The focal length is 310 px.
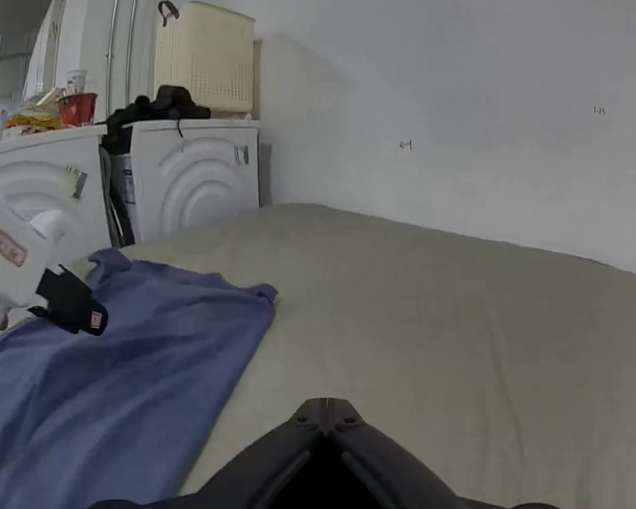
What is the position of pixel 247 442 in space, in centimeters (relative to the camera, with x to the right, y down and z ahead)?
(-6.1, 15.6, 22.3)

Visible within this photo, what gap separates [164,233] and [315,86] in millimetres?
801

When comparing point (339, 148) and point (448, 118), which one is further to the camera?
point (339, 148)

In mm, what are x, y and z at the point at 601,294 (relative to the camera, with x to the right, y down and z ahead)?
(600, 78, 465)

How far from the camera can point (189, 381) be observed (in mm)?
288

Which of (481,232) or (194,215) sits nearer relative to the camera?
(481,232)

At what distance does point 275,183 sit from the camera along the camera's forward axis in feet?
4.498

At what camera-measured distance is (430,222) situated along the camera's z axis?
3.343ft

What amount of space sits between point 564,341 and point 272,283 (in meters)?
0.468

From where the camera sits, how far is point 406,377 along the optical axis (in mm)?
299

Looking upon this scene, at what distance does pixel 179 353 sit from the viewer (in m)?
0.328

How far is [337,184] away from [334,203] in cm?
8.0

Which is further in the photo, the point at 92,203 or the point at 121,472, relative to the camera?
the point at 92,203

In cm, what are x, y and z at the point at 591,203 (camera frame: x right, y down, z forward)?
(82.4, -16.5, 68.3)

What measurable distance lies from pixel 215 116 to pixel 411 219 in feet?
2.780

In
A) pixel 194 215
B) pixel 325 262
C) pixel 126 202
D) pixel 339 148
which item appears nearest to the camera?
pixel 325 262

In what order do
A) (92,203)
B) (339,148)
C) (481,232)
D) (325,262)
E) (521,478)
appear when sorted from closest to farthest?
(521,478)
(325,262)
(92,203)
(481,232)
(339,148)

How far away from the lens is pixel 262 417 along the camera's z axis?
0.251m

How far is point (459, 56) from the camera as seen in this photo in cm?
80.1

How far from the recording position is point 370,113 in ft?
3.402

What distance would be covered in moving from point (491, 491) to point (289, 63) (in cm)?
143.4

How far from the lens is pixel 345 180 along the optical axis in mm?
1168

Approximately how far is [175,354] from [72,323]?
125 millimetres
